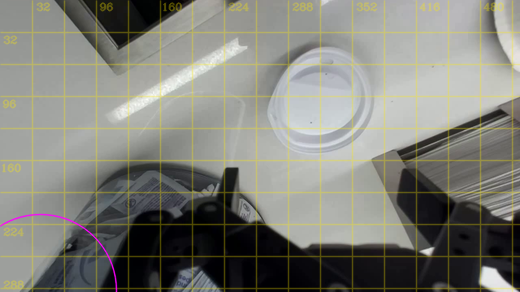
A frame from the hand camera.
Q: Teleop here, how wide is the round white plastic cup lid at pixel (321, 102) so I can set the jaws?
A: about 3.7 inches
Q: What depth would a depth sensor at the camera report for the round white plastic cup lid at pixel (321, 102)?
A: about 10.4 inches
